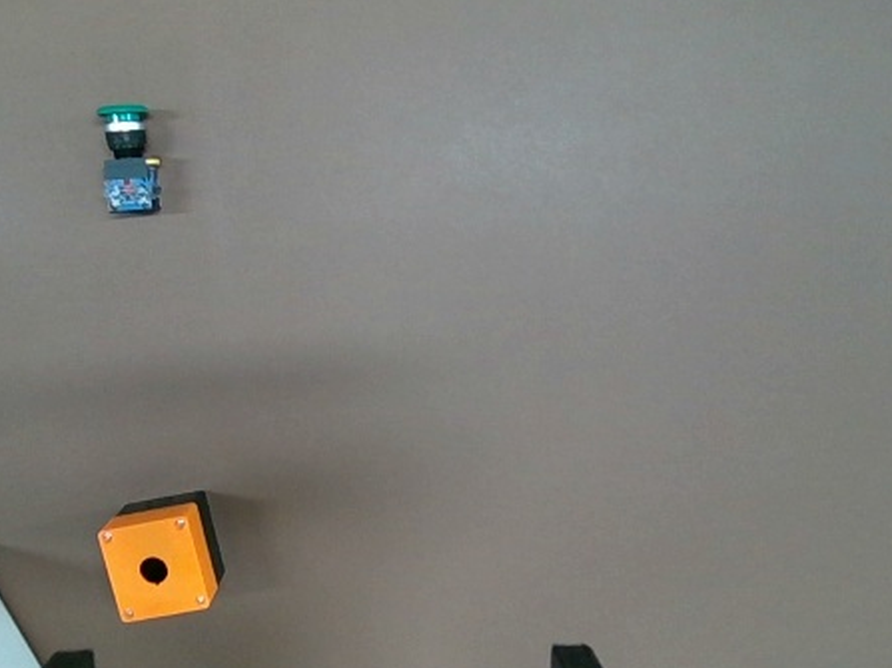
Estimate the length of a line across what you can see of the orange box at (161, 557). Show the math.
Real size ≈ 8.8 cm
Edge pixels: (106, 571), (216, 544)
Size in pixels = sqrt((216 - 106)^2 + (571 - 544)^2) = 113 px
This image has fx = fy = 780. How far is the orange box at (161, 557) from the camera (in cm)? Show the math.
Depth = focal length * real size / size in pixels = 780 * 8.8 / 113 = 60.7 cm
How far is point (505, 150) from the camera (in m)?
0.60
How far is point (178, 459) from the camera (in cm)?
65.3
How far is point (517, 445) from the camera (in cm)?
64.5
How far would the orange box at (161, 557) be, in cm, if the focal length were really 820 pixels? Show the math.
Depth = focal length * real size / size in pixels = 820 * 8.8 / 113 = 63.9 cm
